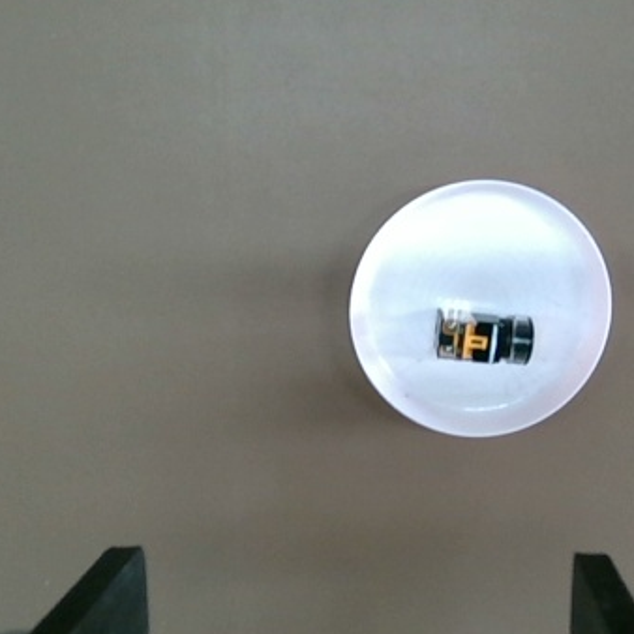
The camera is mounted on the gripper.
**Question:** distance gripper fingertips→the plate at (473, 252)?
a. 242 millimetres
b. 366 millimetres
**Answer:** b

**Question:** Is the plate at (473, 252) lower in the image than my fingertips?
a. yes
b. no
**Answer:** b

